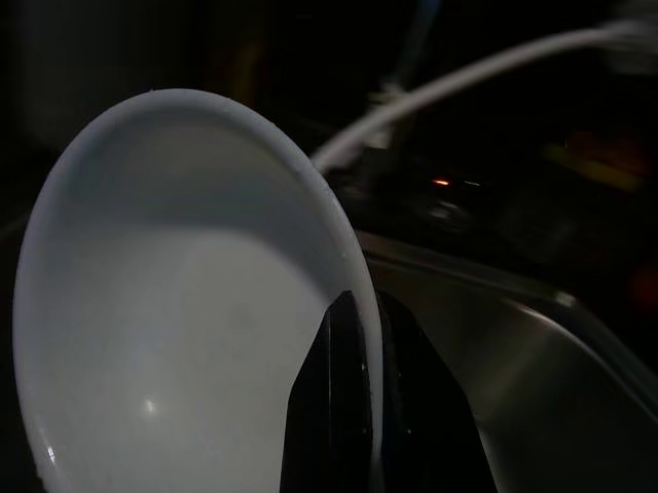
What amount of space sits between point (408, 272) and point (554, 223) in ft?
0.60

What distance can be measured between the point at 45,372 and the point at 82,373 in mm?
11

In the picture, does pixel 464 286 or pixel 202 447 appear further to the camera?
pixel 464 286

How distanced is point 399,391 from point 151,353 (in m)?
0.10

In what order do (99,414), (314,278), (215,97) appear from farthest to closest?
1. (99,414)
2. (314,278)
3. (215,97)

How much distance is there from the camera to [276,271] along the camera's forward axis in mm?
123

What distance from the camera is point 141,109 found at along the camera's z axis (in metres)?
0.10

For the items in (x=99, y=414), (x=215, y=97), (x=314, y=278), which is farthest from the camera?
(x=99, y=414)

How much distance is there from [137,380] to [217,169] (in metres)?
0.08

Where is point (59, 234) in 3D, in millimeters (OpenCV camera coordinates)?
(-84, -1, 129)

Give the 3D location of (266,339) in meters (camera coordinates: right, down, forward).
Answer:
(-0.019, 0.030, 0.125)

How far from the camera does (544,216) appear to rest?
1.499 feet

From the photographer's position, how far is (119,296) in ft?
0.47

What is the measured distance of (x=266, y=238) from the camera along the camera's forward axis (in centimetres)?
12.3

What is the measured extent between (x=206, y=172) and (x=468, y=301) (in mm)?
364

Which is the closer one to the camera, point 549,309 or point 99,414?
point 99,414

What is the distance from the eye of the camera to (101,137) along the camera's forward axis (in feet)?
0.37

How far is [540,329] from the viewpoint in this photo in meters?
0.42

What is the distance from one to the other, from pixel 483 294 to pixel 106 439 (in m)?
0.37

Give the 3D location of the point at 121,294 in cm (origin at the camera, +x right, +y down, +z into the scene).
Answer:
(-7.1, 1.9, 14.2)

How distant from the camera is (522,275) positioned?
17.80 inches

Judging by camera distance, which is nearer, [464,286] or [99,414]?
[99,414]

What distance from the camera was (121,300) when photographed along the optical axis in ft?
0.47
